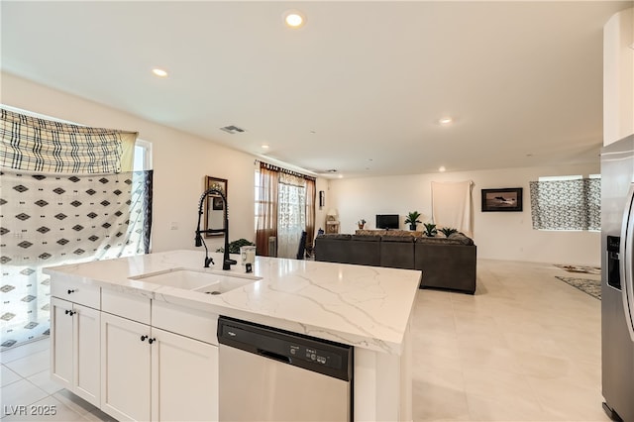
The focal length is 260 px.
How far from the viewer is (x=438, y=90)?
257cm

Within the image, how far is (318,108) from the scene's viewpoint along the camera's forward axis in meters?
3.04

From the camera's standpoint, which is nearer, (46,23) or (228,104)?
(46,23)

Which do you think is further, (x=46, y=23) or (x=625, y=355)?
(x=46, y=23)

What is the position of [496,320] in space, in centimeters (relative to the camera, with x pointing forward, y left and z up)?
(304, -213, -130)

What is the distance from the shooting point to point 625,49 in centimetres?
156

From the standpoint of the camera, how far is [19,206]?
93.7 inches

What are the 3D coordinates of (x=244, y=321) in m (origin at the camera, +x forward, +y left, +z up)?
(1.03, 0.29, -0.44)

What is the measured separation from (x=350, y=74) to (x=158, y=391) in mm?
2610

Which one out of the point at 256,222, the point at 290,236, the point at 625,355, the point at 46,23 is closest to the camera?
the point at 625,355

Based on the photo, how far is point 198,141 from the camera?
421 cm

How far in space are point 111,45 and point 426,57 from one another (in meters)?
2.41

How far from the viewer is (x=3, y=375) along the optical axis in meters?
2.04

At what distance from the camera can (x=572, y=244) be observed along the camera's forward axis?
6273 millimetres

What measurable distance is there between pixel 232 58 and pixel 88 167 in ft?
7.07

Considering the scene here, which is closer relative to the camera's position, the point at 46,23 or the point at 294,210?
the point at 46,23

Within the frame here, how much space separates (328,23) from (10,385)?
350 centimetres

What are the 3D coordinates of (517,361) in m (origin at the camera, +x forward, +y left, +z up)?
(2.22, -1.74, -1.30)

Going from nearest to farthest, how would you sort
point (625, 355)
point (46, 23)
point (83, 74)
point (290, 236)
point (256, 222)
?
1. point (625, 355)
2. point (46, 23)
3. point (83, 74)
4. point (256, 222)
5. point (290, 236)

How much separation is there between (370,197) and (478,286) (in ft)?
15.0

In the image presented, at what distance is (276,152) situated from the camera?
5.14m

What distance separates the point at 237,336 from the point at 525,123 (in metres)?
4.28

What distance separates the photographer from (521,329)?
2.80m
